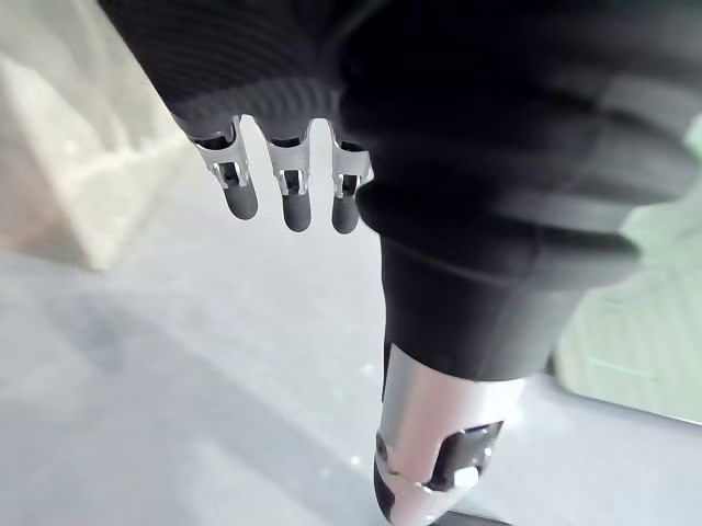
(1) Measure the straight-line distance from point x=248, y=214 to point x=20, y=418. I need it in mm.
Solution: 153 millimetres
(2) If you stretched a string from point x=441, y=387 straight to point x=347, y=80, how long would it be (mm)?
Solution: 62 millimetres
(3) How far into the scene is point x=347, y=80, counting from the camera (mm)?
Solution: 59 millimetres
